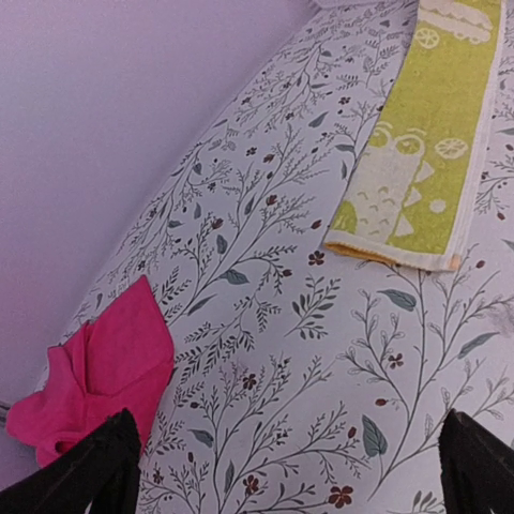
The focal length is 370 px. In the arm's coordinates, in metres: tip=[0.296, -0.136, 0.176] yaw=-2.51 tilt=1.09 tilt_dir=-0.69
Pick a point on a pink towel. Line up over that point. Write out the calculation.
Pink towel: pixel (104, 375)
Spot straight below the gripper: (396, 450)
Offset right in the image ≈ -0.331 m
Offset up in the image ≈ 0.083 m
Image right, in the arm's axes = (cos(yaw), sin(yaw)) = (cos(-2.51), sin(-2.51)) = (-0.807, -0.590)
Image up, in the arm's axes = (-sin(yaw), cos(yaw)) = (0.590, -0.807)
Move = offset right × image right + offset up × image up = -0.331 × (-0.807, -0.590) + 0.083 × (0.590, -0.807) = (0.316, 0.128) m
New position = tip + move = (0.296, -0.136) + (0.316, 0.128) = (0.612, -0.008) m
Distance to move = √(0.316² + 0.128²) = 0.341 m
Already lined up (within 0.02 m)? 0.341 ≥ 0.02, so no
